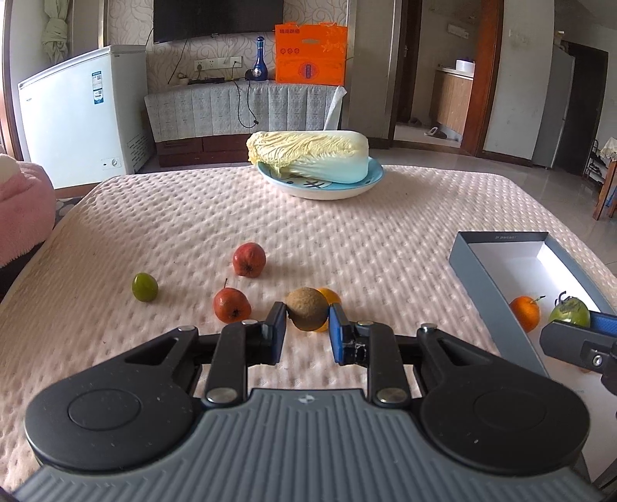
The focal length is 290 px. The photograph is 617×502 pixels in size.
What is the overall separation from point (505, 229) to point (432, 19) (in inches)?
140.07

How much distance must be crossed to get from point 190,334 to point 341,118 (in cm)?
215.6

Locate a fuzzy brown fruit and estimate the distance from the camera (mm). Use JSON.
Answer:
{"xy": [307, 307], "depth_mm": 142}

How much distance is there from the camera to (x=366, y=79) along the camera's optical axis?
184.5cm

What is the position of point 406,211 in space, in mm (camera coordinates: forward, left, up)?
(406, -145, 45)

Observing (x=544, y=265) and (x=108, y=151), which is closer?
(x=544, y=265)

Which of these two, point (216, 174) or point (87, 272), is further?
point (216, 174)

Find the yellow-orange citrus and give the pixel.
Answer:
(330, 295)

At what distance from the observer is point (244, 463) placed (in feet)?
0.131

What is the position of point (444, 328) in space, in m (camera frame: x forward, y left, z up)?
(0.236, -0.125, -0.079)

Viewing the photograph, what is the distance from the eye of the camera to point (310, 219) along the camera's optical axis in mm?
376

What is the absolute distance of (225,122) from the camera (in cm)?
158.3

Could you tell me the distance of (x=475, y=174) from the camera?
0.573 metres

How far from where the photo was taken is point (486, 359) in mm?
66

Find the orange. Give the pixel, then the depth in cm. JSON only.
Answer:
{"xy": [525, 312], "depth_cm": 20.5}

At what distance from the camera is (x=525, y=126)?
2.149 meters

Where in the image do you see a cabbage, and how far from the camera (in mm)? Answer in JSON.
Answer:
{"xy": [309, 158], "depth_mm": 420}

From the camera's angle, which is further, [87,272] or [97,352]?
[87,272]

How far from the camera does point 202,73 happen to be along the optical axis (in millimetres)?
1716

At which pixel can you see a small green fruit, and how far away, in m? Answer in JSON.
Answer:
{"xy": [145, 287], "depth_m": 0.236}

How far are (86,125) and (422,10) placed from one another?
355.0 cm

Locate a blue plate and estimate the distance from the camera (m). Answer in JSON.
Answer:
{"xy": [363, 185], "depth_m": 0.401}

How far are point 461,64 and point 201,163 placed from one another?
2897 millimetres
